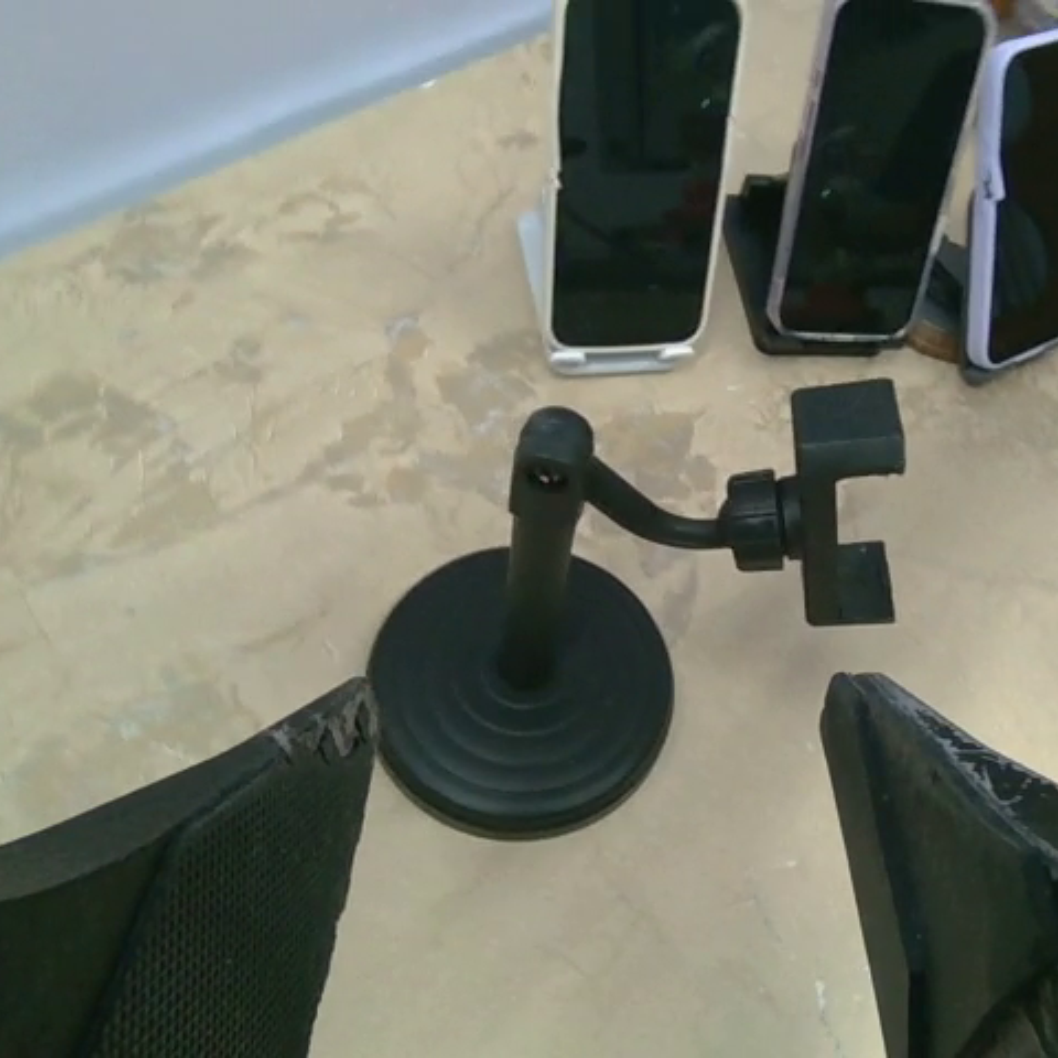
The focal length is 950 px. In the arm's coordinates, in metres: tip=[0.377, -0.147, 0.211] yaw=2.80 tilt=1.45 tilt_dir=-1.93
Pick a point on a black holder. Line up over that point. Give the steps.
Black holder: at (523, 684)
Where the gripper would land: (548, 964)
Gap right in the picture: about -0.017 m
Gap up in the picture: about 0.087 m
Picture right, in the arm's axes = (cos(yaw), sin(yaw)) = (cos(2.80), sin(2.80)) = (-0.942, 0.335)
Picture up, in the arm's axes = (-sin(yaw), cos(yaw)) = (-0.335, -0.942)
Move = gap right * picture right + gap up * picture up = -0.017 * (-0.942, 0.335) + 0.087 * (-0.335, -0.942) = (-0.013, -0.088) m
New position = tip + move = (0.377, -0.147) + (-0.013, -0.088) = (0.364, -0.235) m
Length of the move = sqrt((-0.013)^2 + (-0.088)^2) = 0.089 m
Lined up already (within 0.02 m)? 0.089 >= 0.02, so no
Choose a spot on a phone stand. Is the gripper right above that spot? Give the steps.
Phone stand: at (750, 210)
Where the gripper would land: (548, 964)
Gap right in the picture: about 0.080 m
Gap up in the picture: about 0.385 m
Picture right, in the arm's axes = (cos(yaw), sin(yaw)) = (cos(2.80), sin(2.80)) = (-0.942, 0.335)
Picture up, in the arm's axes = (-sin(yaw), cos(yaw)) = (-0.335, -0.942)
Move = gap right * picture right + gap up * picture up = 0.080 * (-0.942, 0.335) + 0.385 * (-0.335, -0.942) = (-0.204, -0.336) m
New position = tip + move = (0.377, -0.147) + (-0.204, -0.336) = (0.173, -0.483) m
Length of the move = sqrt((-0.204)^2 + (-0.336)^2) = 0.393 m
Lined up (within 0.02 m)? 0.393 >= 0.02, so no
